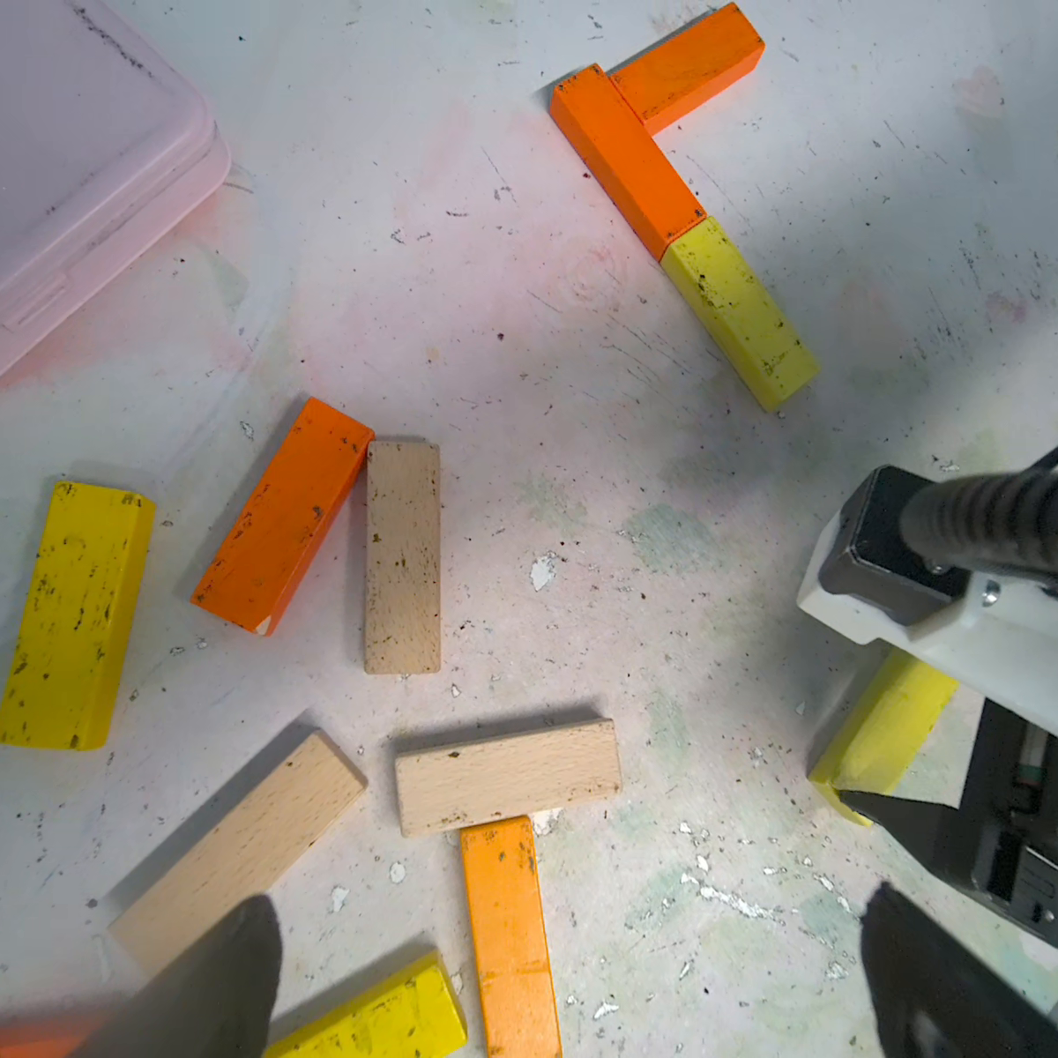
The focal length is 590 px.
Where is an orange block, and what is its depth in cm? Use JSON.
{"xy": [263, 560], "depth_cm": 22.7}
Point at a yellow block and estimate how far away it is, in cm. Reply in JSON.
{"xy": [86, 578], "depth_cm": 21.5}
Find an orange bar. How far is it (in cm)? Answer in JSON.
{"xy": [715, 49], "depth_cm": 30.0}
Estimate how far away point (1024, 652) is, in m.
0.161
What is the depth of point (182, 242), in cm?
25.0
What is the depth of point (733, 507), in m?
0.285
